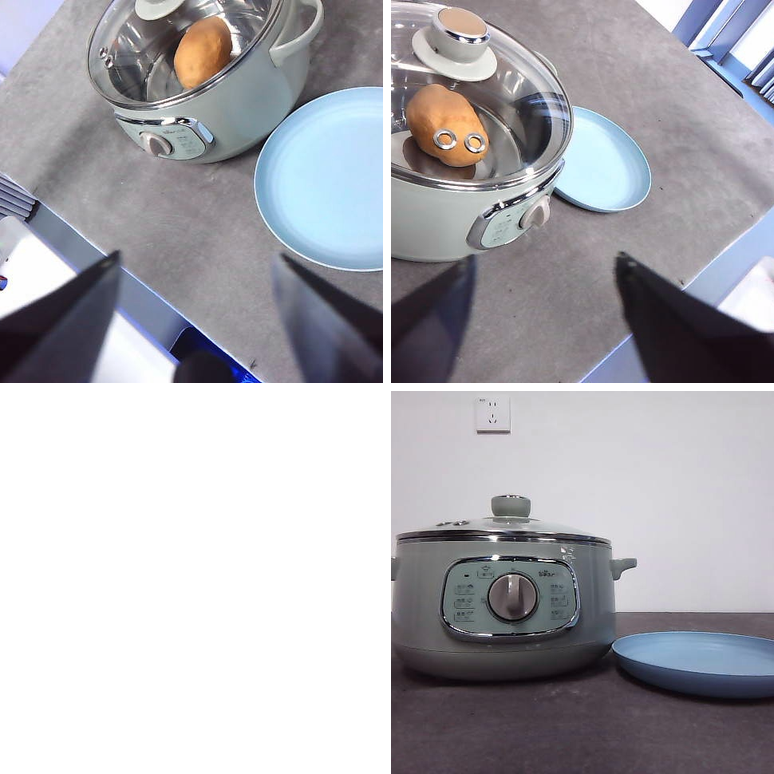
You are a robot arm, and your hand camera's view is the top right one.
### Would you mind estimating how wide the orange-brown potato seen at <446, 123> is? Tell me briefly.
Around 9.4 cm, I'd say.

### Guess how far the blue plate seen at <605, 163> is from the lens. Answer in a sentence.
It's roughly 56.0 cm from the lens.

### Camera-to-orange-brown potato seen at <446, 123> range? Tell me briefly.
Looks like 35.7 cm.

